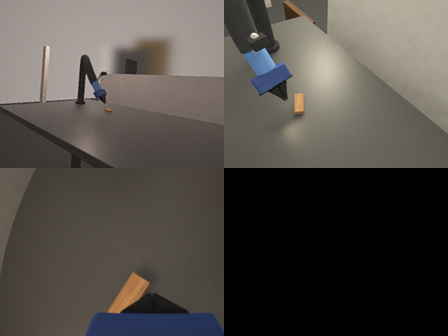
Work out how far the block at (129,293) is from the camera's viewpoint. 9.4 inches
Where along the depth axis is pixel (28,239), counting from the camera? 14.4 inches
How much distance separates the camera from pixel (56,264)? 12.5 inches
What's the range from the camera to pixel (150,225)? 11.0 inches
